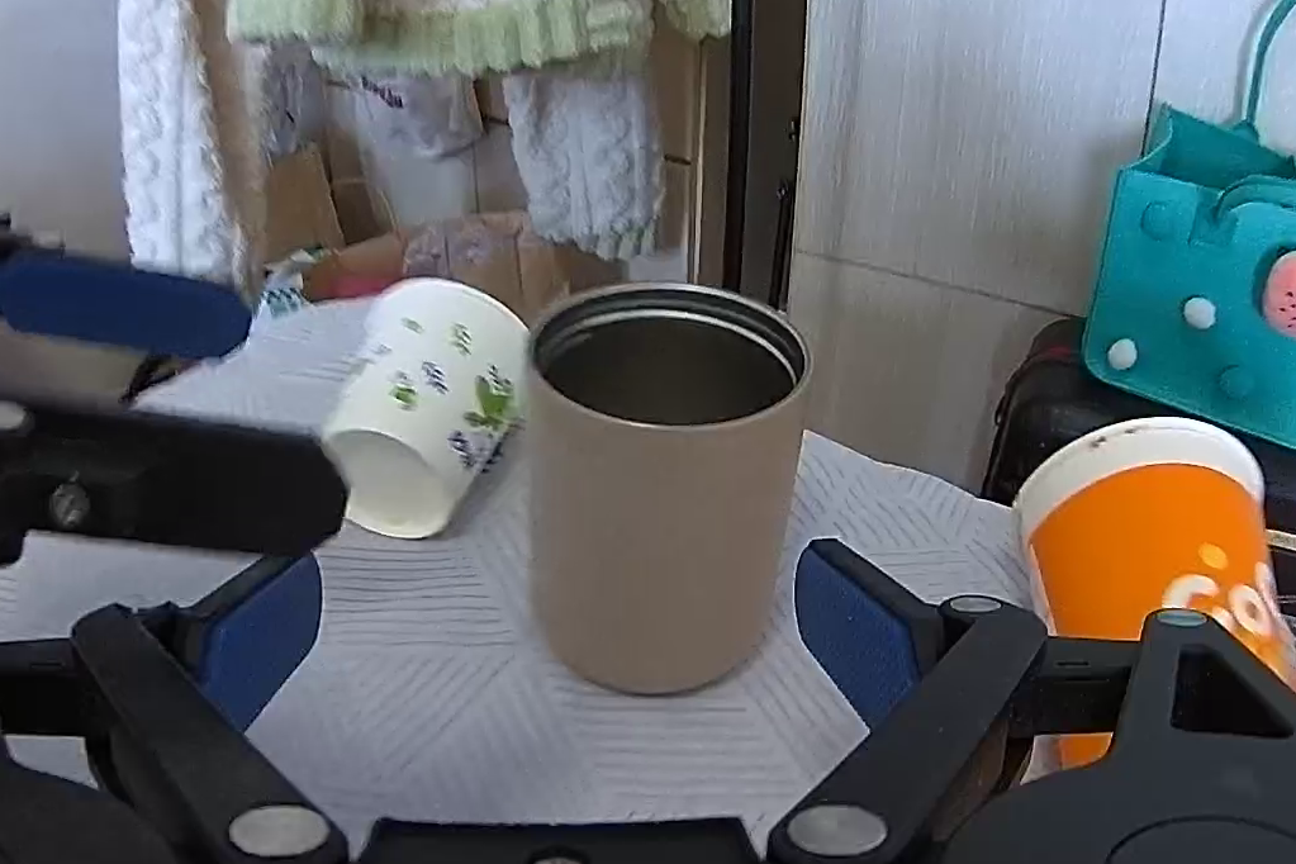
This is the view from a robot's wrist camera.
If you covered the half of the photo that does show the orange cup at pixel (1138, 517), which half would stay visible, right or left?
left
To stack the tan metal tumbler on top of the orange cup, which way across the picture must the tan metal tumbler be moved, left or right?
right
